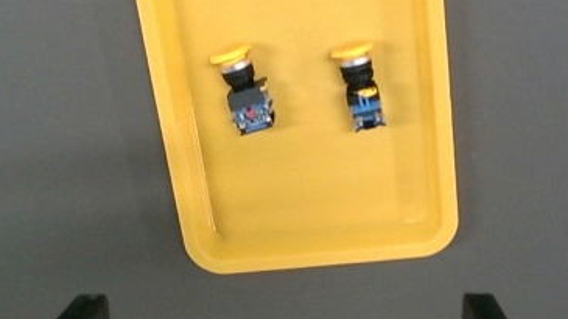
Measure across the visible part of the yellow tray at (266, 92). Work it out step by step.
Real size ≈ 26.5 cm
Endpoints: (157, 106), (447, 70)
Size in pixels = √((447 − 157)² + (106 − 70)²) = 292 px
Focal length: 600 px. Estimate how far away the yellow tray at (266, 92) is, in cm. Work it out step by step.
Depth = focal length × real size / size in pixels = 600 × 26.5 / 292 = 54.5 cm
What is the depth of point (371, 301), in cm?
62.7
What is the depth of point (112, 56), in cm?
57.3
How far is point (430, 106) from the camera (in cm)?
55.0
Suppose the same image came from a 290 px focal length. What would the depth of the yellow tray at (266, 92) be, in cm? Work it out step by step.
Depth = focal length × real size / size in pixels = 290 × 26.5 / 292 = 26.3 cm
